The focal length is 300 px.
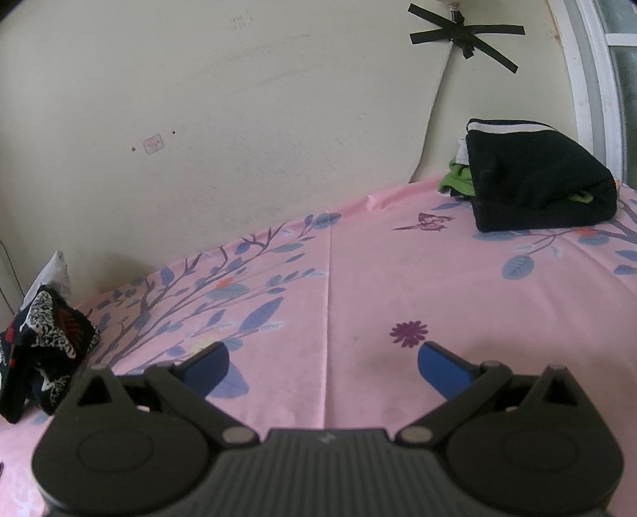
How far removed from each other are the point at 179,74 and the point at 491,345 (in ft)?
1.619

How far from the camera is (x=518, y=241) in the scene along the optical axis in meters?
0.243

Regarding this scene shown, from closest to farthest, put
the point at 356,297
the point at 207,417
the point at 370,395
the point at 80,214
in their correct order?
the point at 207,417, the point at 370,395, the point at 356,297, the point at 80,214

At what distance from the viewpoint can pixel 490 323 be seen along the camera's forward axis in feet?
0.568

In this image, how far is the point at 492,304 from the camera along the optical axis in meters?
0.187

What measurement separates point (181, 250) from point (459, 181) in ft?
1.462

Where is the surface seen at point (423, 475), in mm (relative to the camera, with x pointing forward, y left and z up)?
(42, -19, -40)

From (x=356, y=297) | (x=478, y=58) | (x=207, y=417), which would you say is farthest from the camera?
(x=478, y=58)

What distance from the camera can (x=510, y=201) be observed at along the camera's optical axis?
27.0 centimetres

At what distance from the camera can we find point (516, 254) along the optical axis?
225mm

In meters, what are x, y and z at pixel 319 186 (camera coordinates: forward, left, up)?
(0.442, -0.001, 0.108)

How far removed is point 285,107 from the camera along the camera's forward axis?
15.27 inches

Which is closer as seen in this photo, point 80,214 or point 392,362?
point 392,362

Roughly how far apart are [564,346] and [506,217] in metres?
0.166

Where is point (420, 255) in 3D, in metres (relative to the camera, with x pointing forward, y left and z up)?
(0.282, -0.099, 0.004)

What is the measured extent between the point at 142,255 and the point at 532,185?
1.947ft

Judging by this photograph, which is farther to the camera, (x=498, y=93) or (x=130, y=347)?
(x=498, y=93)

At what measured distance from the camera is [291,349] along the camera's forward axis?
217mm

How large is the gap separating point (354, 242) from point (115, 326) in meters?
0.360

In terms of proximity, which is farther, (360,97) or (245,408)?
(360,97)

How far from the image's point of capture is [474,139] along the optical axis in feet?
1.107

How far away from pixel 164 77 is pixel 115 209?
0.236 meters

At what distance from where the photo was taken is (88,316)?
44.1 cm
